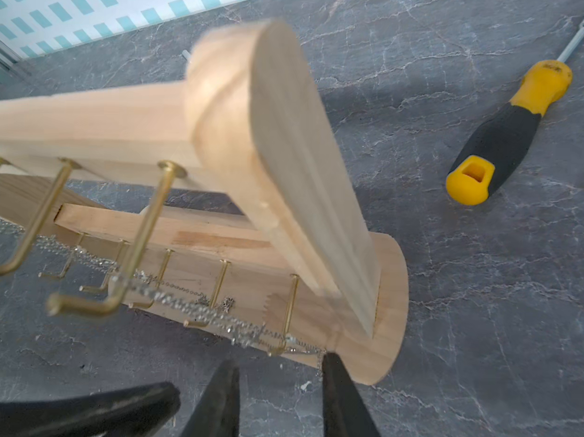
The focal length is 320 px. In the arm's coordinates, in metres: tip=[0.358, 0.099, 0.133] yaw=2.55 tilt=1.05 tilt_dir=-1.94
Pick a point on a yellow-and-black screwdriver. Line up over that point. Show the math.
Yellow-and-black screwdriver: at (496, 148)
Going straight down, the gripper lands at: (351, 399)
Error right in the picture ≈ 0.110 m
Error up in the picture ≈ 0.126 m
Picture right, in the arm's axes = (cos(yaw), sin(yaw)) = (cos(2.55), sin(2.55)) = (-0.830, 0.558)
Picture up, in the arm's axes = (-sin(yaw), cos(yaw)) = (-0.558, -0.830)
Move = error right * picture right + error up * picture up = 0.110 * (-0.830, 0.558) + 0.126 * (-0.558, -0.830) = (-0.162, -0.043) m
New position = tip + move = (0.358, 0.099) + (-0.162, -0.043) = (0.196, 0.056) m
Distance to move = sqrt((-0.162)^2 + (-0.043)^2) = 0.168 m
Lined up before moving (within 0.02 m)? 0.168 >= 0.02, so no
